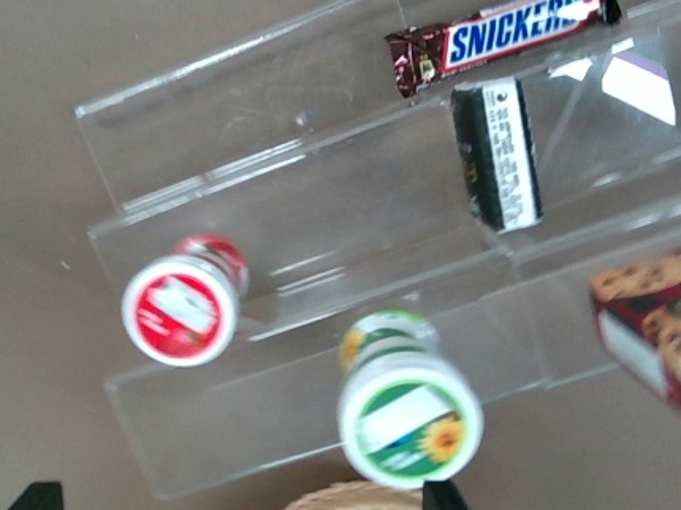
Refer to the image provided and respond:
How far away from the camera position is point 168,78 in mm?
436

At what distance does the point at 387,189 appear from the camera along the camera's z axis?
45.7 cm

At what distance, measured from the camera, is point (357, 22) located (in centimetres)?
43.3

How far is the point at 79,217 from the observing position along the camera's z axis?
45.6 cm

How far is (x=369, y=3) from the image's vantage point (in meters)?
0.43

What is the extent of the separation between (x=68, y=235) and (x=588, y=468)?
1.504 feet

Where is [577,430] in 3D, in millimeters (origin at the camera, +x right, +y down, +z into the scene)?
(190, 141, 504)

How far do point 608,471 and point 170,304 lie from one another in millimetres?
403

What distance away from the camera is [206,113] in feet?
1.45

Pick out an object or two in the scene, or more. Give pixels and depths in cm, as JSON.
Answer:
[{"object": "green gum", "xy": [407, 411], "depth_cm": 24.4}]

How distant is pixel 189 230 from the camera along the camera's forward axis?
46.0 cm

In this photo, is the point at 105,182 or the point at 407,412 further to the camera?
the point at 105,182

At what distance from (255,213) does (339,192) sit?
0.212 feet

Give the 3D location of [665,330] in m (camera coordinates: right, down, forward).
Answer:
(0.129, 0.030, 0.254)

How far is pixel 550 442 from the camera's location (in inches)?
19.90

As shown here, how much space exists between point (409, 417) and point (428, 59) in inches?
9.68

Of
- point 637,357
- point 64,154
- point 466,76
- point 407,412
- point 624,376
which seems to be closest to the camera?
point 407,412

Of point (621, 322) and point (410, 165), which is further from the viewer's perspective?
point (410, 165)
